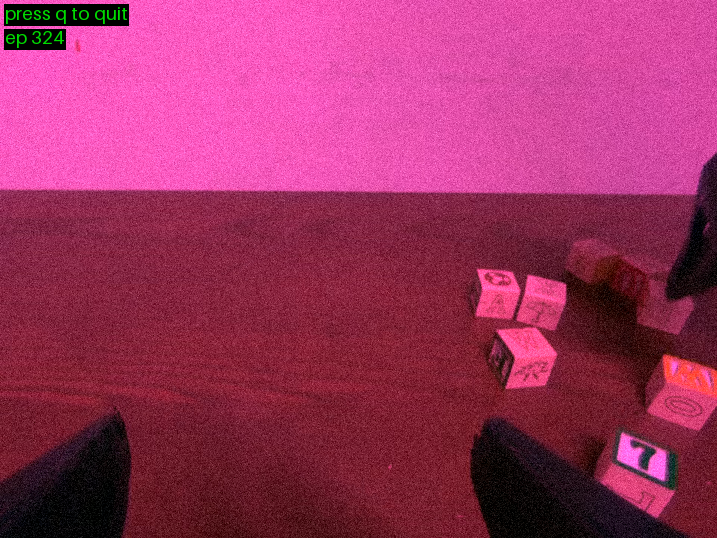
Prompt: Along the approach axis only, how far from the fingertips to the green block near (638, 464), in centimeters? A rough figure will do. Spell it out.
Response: eleven centimetres

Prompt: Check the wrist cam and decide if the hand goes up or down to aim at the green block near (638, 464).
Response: down

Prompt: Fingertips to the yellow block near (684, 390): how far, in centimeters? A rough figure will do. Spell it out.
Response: thirty-two centimetres

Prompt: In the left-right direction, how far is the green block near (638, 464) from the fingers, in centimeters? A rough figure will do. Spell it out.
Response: eighteen centimetres to the right

